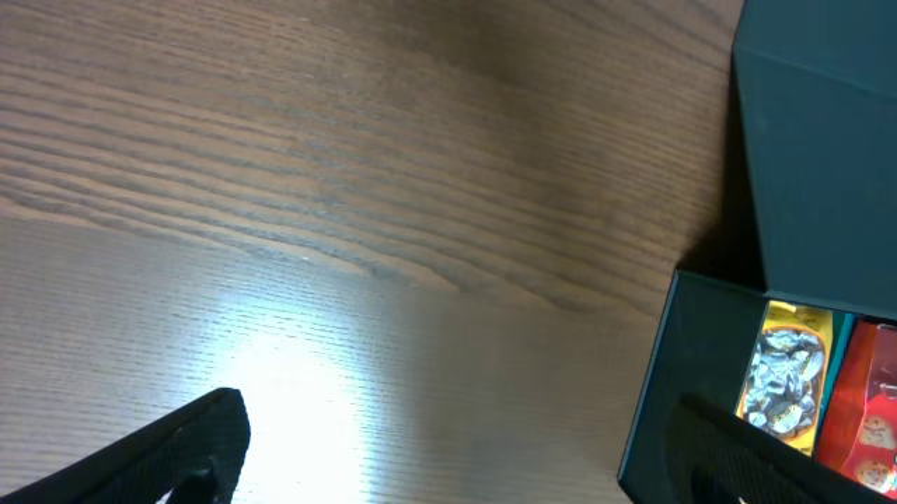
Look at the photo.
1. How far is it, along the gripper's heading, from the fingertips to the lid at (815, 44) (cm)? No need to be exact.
About 30 centimetres.
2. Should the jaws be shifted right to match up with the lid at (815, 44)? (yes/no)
Yes
